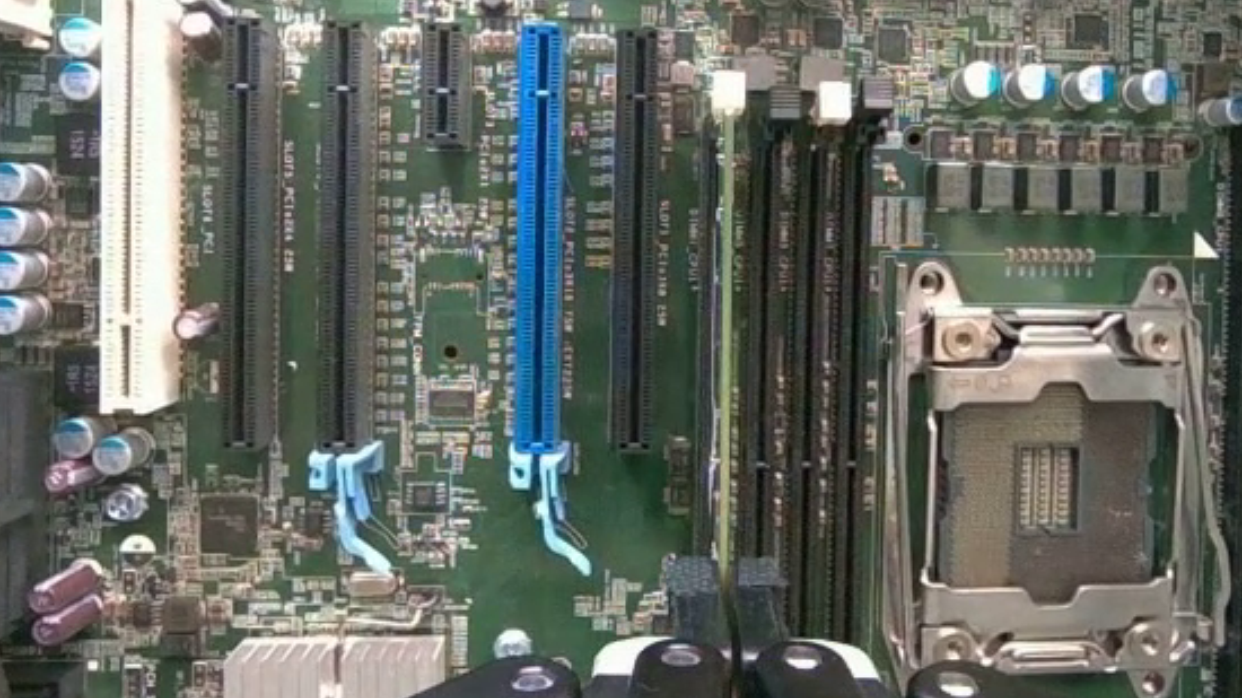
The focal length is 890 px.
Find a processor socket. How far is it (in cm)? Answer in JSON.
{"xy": [1042, 484], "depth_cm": 20.5}
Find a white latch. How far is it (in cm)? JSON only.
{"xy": [728, 91], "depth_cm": 18.2}
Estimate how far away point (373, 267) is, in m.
0.195
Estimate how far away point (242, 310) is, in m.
0.188
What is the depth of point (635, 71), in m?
0.192
